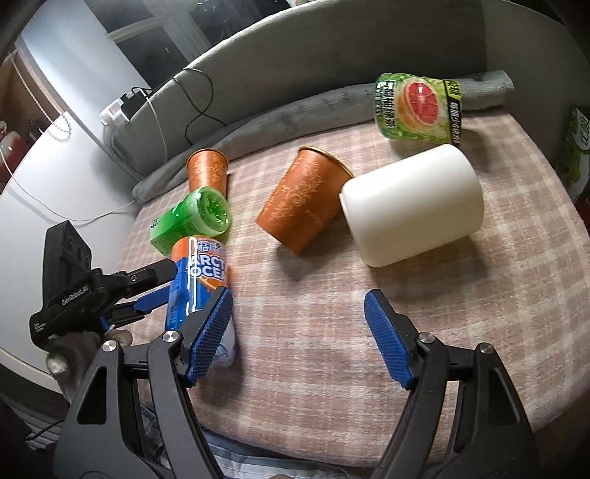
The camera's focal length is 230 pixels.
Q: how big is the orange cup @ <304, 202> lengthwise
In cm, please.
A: 8.5
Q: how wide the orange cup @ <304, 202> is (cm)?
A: 5.7
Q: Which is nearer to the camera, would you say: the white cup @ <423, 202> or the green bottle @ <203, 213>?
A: white cup
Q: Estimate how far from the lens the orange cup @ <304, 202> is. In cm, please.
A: 18.6
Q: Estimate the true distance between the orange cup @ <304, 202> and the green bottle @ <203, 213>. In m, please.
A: 0.133
